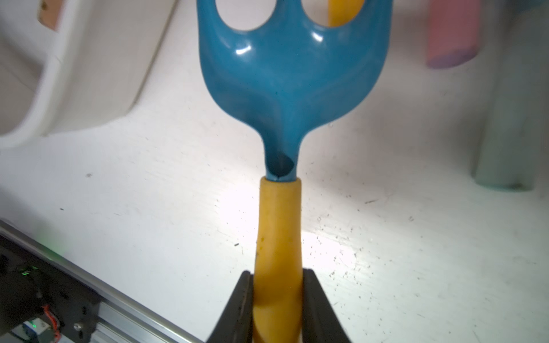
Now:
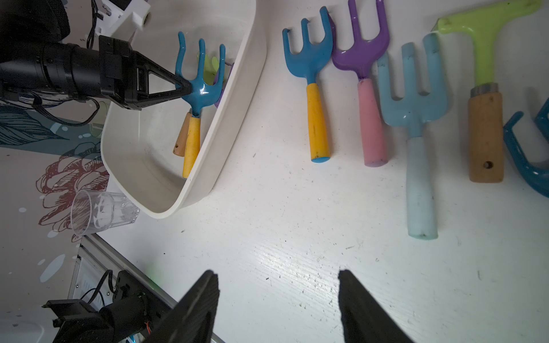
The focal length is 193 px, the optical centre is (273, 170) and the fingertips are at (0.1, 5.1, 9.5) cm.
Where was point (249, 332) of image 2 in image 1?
[209, 310]
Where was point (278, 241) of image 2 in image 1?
[256, 191]
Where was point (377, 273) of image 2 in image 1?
[407, 236]
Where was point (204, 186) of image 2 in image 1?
[112, 95]
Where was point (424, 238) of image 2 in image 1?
[513, 190]
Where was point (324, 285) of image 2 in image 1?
[325, 254]
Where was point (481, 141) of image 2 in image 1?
out of view
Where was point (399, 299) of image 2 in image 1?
[433, 270]
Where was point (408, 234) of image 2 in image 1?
[476, 183]
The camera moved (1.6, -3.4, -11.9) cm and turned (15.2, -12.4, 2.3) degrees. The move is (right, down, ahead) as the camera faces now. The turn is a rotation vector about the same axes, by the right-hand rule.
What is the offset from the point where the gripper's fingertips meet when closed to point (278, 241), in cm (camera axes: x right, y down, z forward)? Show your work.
Match in image 1: (256, 191)
Lens distortion: small
Corrected for the turn = (256, 191) rotated by (-15.2, 12.4, -2.3) degrees = (300, 246)
Parallax in x = 300 - 278 = 22 px
Pixels from centre = 300 - 273 = 27 px
Depth = (focal length * move right - pixels from centre * move ahead) / parallax = (193 * 1.6 - 27 * (-11.9)) / 22 = (308.8 - (-321.3)) / 22 = 630.1 / 22 = 28.6 cm
Right of the camera ~ 0.7 cm
Down from the camera ~ 9.8 cm
From the fingertips = (right, down, depth) - fingertips = (0.7, 9.8, 28.6) - (0.1, 5.1, 9.5) = (0.6, 4.7, 19.1) cm
Would the fingertips close on that exact spot? no
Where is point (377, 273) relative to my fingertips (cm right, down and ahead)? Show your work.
Match in image 1: (407, 236)
Lens distortion: small
Corrected for the turn = (407, 236) rotated by (-15.2, 12.4, -2.3) degrees = (518, 317)
Parallax in x = 518 - 377 = 141 px
Pixels from centre = 518 - 273 = 245 px
Depth = (focal length * move right - pixels from centre * move ahead) / parallax = (193 * 1.6 - 245 * (-11.9)) / 141 = (308.8 - (-2915.5)) / 141 = 3224.3 / 141 = 22.9 cm
Right of the camera ~ 12.3 cm
Down from the camera ~ 11.4 cm
From the fingertips = (right, down, depth) - fingertips = (12.3, 11.4, 22.9) - (0.1, 5.1, 9.5) = (12.2, 6.3, 13.4) cm
Would the fingertips close on that exact spot? no
